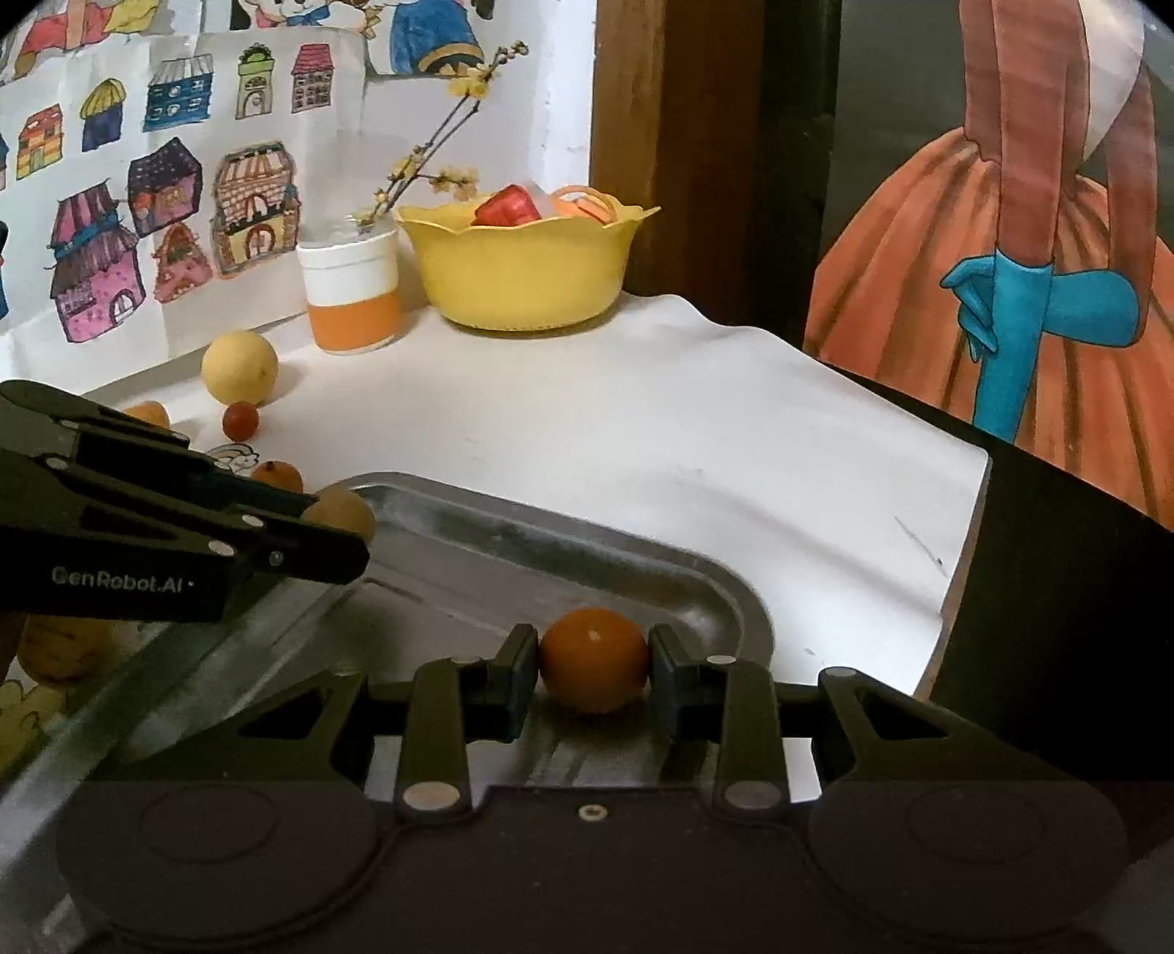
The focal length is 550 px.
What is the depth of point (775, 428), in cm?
32.5
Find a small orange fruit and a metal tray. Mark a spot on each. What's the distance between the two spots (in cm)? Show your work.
Small orange fruit: pixel (593, 657), depth ≈ 13.1 cm
Metal tray: pixel (462, 564), depth ≈ 21.7 cm
Gap across the image ≈ 5.4 cm
Depth gap = 21.7 - 13.1 = 8.6 cm
Distance = √(gap across the image² + depth gap²) = √(5.4² + 8.6²) = 10.2 cm
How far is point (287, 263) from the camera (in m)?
0.372
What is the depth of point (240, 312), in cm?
35.7
